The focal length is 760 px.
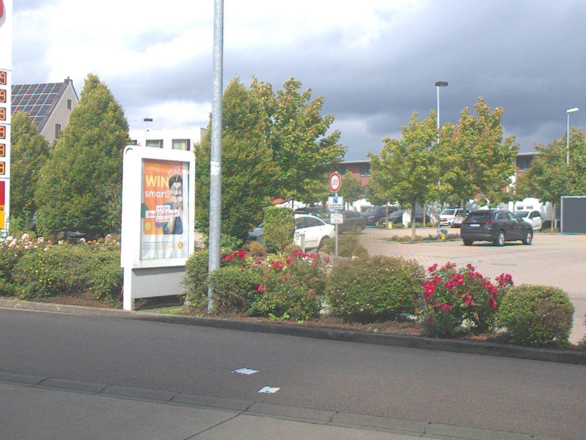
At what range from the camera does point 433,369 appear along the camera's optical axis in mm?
7983

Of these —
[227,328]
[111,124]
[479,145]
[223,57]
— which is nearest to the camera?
[227,328]

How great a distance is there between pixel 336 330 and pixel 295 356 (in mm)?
1480

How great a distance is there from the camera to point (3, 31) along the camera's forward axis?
17.6m

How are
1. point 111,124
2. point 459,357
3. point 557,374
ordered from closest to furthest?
point 557,374 → point 459,357 → point 111,124

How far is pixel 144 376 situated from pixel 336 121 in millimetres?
24922

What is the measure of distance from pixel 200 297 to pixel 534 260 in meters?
16.4

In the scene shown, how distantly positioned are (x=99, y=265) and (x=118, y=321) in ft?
8.97

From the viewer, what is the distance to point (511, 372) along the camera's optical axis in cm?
788

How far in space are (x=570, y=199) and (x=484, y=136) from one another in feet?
40.8

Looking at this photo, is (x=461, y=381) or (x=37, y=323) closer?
(x=461, y=381)

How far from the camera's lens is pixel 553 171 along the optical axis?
51.0 meters

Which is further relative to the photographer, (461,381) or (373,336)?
(373,336)

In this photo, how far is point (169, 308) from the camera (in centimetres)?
1351

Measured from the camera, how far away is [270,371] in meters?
7.74

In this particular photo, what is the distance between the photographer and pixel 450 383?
280 inches

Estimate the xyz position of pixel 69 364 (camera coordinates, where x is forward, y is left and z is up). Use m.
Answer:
(7.97, 2.35, -1.45)

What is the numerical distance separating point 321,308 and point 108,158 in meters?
22.9

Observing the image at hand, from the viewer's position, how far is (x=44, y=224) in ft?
108

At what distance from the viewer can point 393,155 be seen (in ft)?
128

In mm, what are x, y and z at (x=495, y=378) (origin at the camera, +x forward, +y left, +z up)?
(7560, -1983, -1473)

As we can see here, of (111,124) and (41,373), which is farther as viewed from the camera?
(111,124)

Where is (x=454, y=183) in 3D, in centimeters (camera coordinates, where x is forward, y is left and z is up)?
(4275, -897, 192)
